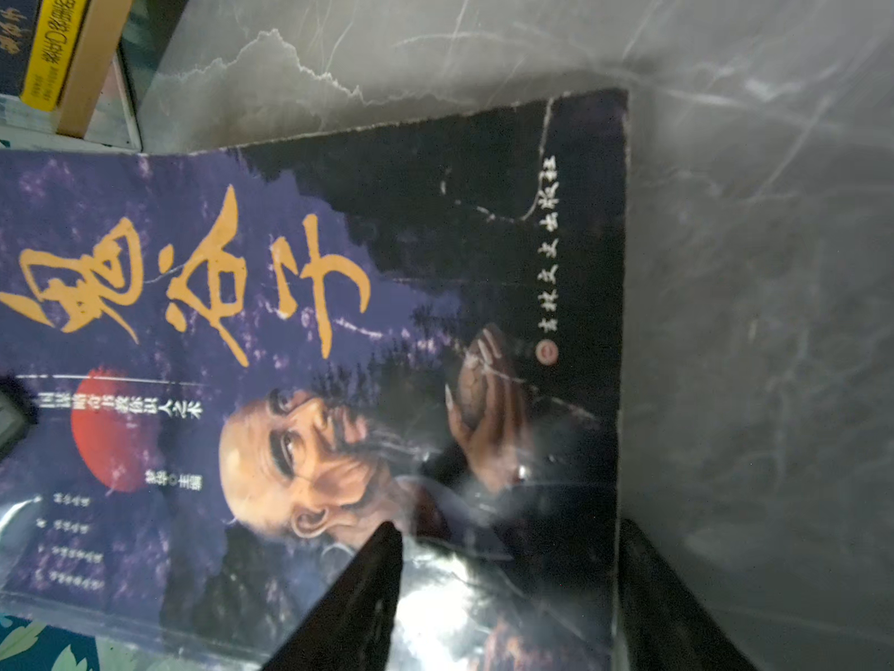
Is the Euclidean distance from the gripper fingertips to the yellow book seen at (60, 40) greater than 20 cm?
=> Yep
Which horizontal direction in the frame leads the yellow book seen at (60, 40) to the dark purple-blue book seen at (306, 334)?
=> Right
The yellow book seen at (60, 40) is the goal; which way does the dark purple-blue book seen at (306, 334) move relative to the camera: farther or closer?
=> Farther
Using the dark purple-blue book seen at (306, 334) as the anchor, which vertical direction in the image is the yellow book seen at (60, 40)? Answer up or down.
=> Up
